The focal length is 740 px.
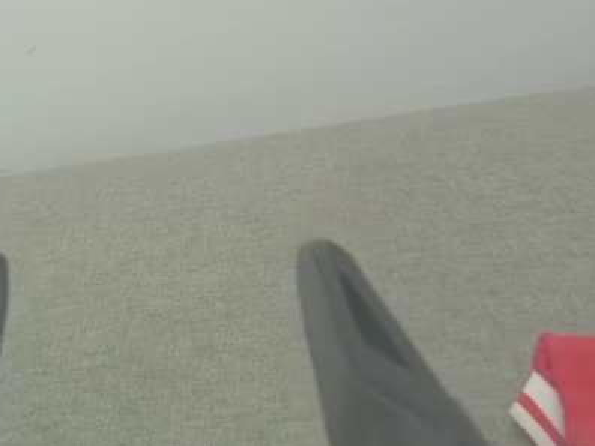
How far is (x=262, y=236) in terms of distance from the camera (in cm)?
36.8

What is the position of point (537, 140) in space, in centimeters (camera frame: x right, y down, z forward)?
(12.9, -4.5, 42.4)

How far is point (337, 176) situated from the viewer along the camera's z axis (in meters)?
0.415

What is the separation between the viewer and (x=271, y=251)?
0.353 m

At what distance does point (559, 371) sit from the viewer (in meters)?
0.260

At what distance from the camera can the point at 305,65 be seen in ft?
2.141

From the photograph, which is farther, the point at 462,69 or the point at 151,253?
the point at 462,69

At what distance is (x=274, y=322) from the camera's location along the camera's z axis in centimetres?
30.9

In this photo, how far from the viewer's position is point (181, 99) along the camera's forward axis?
2.185 feet

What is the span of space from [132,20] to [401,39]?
231 mm

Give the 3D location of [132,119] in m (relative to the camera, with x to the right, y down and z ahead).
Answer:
(-0.153, -0.097, 0.674)

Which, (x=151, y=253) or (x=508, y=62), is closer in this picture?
(x=151, y=253)

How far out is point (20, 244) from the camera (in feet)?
1.310

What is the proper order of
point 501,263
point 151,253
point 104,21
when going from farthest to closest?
point 104,21 > point 151,253 > point 501,263

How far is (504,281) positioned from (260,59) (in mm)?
394

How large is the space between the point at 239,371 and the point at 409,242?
0.344 feet

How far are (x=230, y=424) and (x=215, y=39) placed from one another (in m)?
0.442

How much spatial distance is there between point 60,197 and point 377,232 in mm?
209

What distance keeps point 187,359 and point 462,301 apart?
111 mm

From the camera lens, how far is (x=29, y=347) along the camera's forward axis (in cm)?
31.3

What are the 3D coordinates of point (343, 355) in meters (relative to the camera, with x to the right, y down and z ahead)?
(0.005, 0.015, 0.086)

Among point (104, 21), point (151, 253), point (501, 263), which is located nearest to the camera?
point (501, 263)
